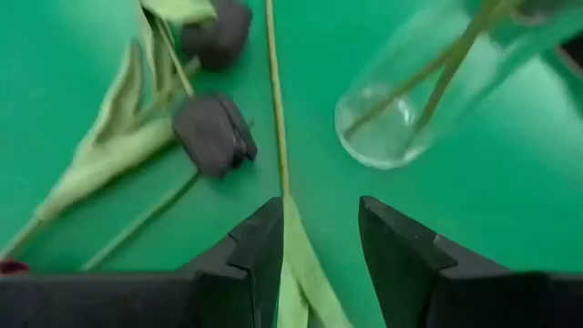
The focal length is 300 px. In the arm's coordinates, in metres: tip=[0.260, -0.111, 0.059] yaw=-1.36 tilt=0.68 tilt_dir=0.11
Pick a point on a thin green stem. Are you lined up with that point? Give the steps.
Thin green stem: at (276, 108)
Spot straight below the gripper: (299, 230)
Gap right in the image ~ -0.014 m
Gap up in the image ~ 0.076 m
Image right, in the arm's axes = (cos(yaw), sin(yaw)) = (cos(-1.36), sin(-1.36)) = (0.209, -0.978)
Image up, in the arm's axes = (-sin(yaw), cos(yaw)) = (0.978, 0.209)
Move = gap right * image right + gap up * image up = -0.014 * (0.209, -0.978) + 0.076 * (0.978, 0.209) = (0.071, 0.030) m
Goal = tip + move = (0.260, -0.111) + (0.071, 0.030) = (0.331, -0.081) m
Length of the move = sqrt(0.071**2 + 0.030**2) = 0.077 m
Lined up (within 0.02 m)? 0.077 >= 0.02, so no
